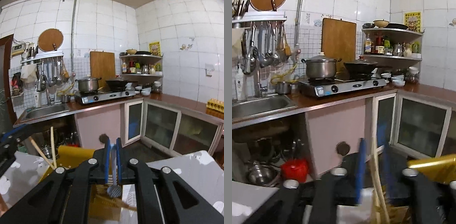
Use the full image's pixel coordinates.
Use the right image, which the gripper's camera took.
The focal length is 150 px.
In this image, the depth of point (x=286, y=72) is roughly 1.27 metres.
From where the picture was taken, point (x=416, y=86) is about 1.55 metres away.
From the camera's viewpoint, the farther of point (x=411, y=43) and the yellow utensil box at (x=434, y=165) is point (x=411, y=43).
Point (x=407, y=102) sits 1.34 metres from the camera.
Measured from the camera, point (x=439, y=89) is 1.43 metres away.
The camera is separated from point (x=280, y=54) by 1.15 metres.
